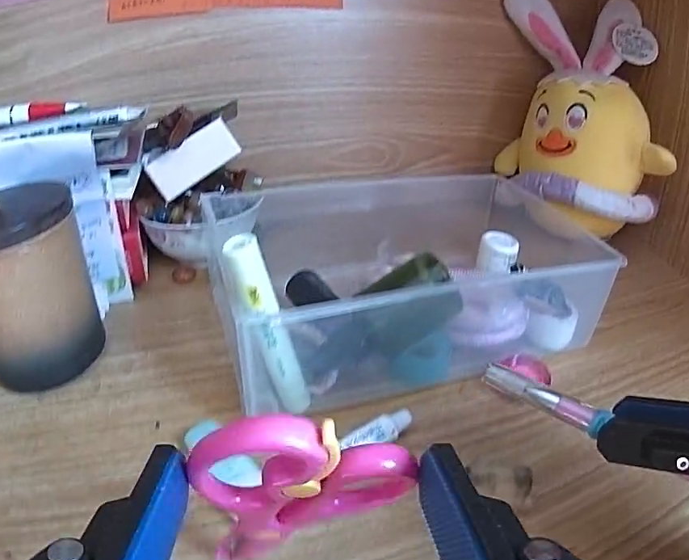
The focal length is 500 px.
the spot at pixel column 273, row 27 z-depth: 41 cm.
the spot at pixel column 92, row 322 or the spot at pixel column 170, row 110 in front: The spot at pixel column 92, row 322.
farthest of the spot at pixel column 321, row 107 and the spot at pixel column 212, row 137: The spot at pixel column 321, row 107.
distance camera to the spot at pixel column 333, row 403: 27 cm.
measured depth of the spot at pixel column 167, row 256: 43 cm.
the spot at pixel column 333, row 403 ↔ the spot at pixel column 170, row 110 distance: 30 cm.
